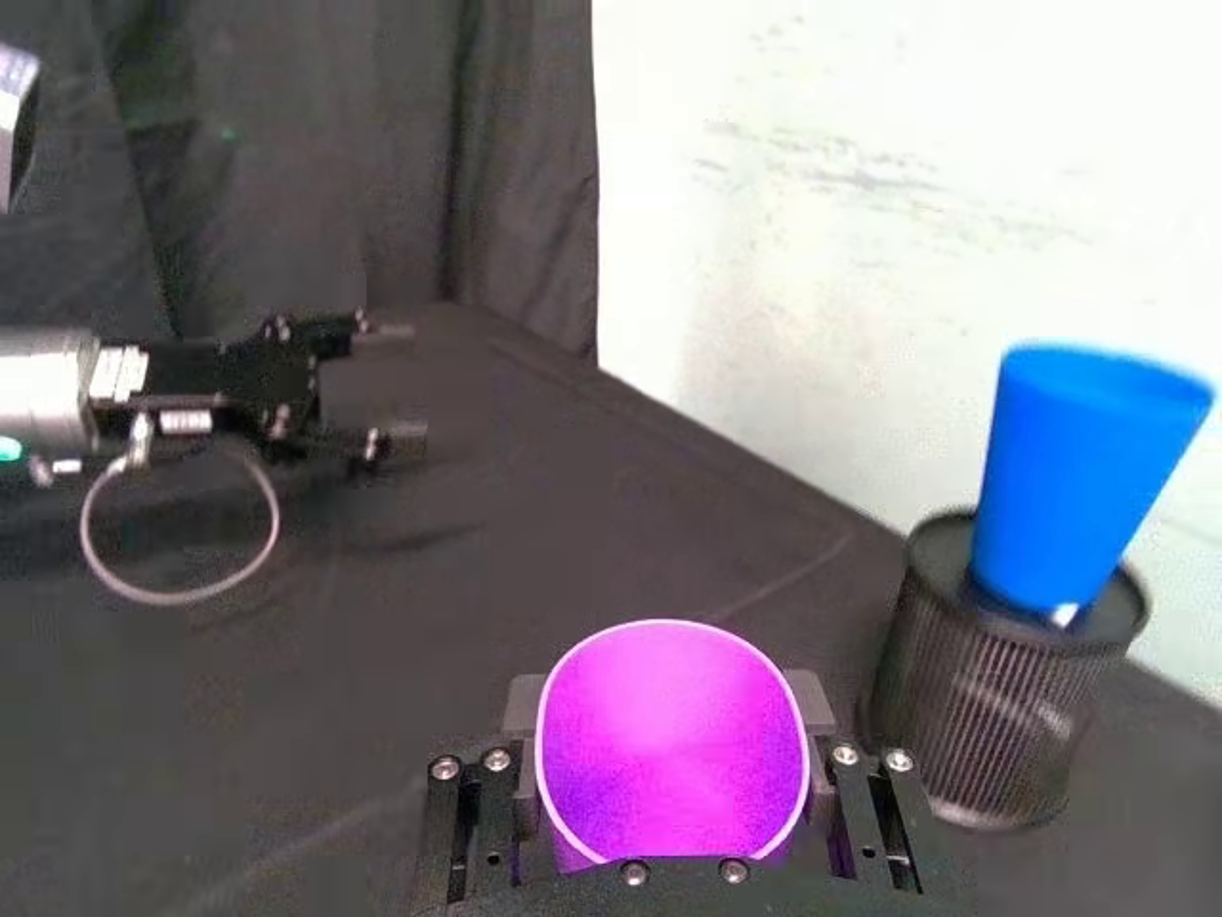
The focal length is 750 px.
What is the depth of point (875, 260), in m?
0.758
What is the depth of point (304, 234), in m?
0.772
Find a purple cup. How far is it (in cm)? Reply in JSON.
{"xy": [673, 753], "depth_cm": 16.8}
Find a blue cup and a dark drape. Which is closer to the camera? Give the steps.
Blue cup: at (1093, 428), depth ≈ 22.8 cm
Dark drape: at (337, 153), depth ≈ 75.5 cm
Depths: 22.8 < 75.5
Closer to the camera: blue cup
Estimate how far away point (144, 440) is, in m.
0.338
